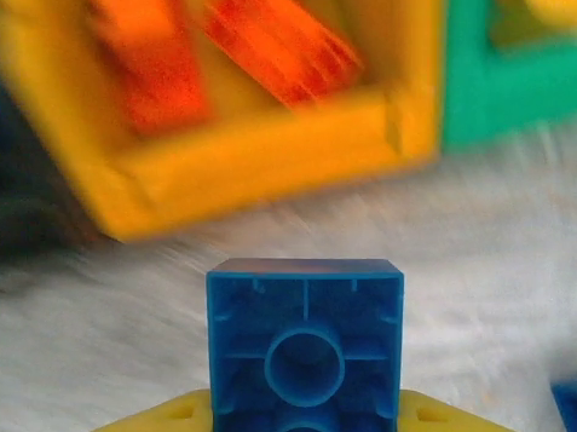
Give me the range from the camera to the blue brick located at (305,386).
Maybe 7.3 cm.

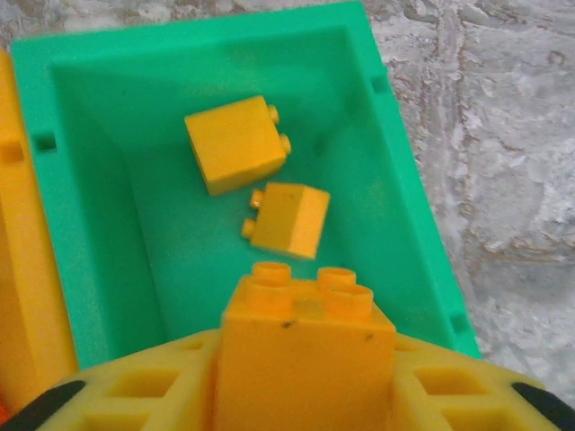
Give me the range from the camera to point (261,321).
Maybe 6.4 cm.

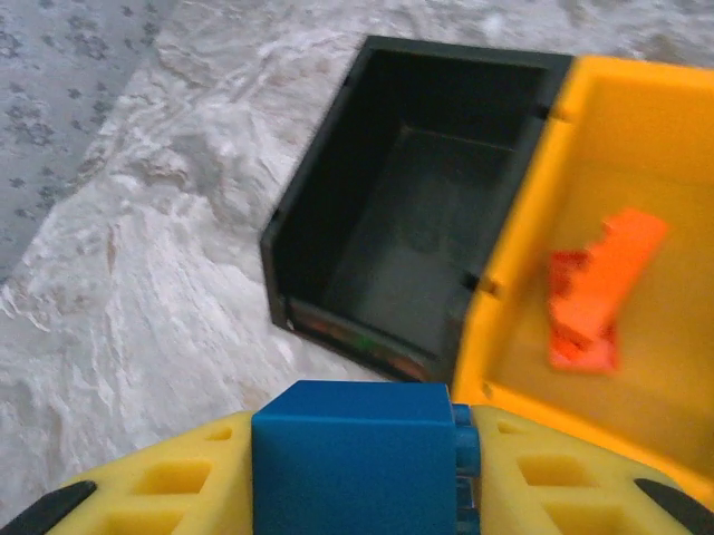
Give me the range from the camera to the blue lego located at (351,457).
Maybe 7.5 cm.

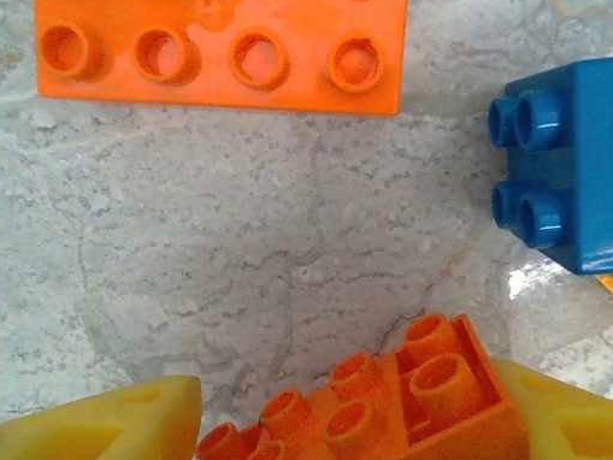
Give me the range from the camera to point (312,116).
Maybe 9.8 cm.

